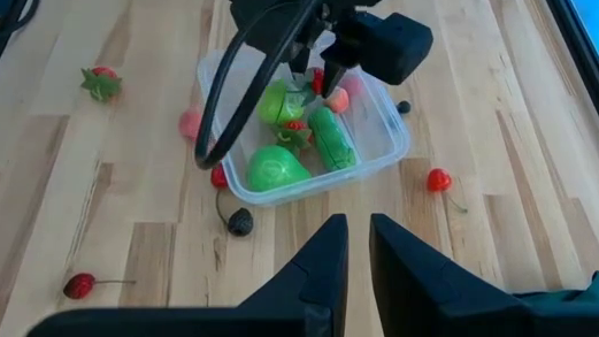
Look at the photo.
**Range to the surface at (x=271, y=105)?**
The surface at (x=271, y=105) sits about 40.2 cm away.

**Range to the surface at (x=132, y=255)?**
The surface at (x=132, y=255) sits about 35.1 cm away.

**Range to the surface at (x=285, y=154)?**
The surface at (x=285, y=154) sits about 36.7 cm away.

